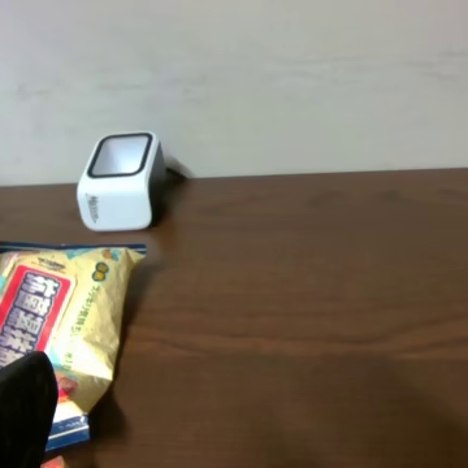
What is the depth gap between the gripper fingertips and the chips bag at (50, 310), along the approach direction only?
199 mm
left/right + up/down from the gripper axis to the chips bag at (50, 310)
Left 163 mm, down 119 mm
